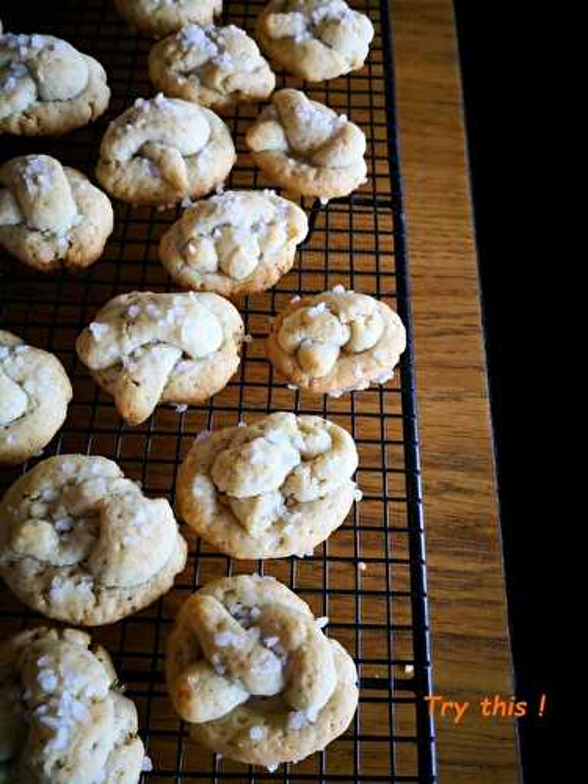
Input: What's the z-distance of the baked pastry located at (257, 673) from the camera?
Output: roughly 337mm
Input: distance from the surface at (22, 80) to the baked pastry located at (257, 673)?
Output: roughly 238mm
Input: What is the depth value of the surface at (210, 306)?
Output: roughly 413mm
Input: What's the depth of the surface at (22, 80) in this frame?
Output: roughly 448mm
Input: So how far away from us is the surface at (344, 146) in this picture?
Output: roughly 440mm
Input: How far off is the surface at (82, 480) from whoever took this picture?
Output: roughly 371mm
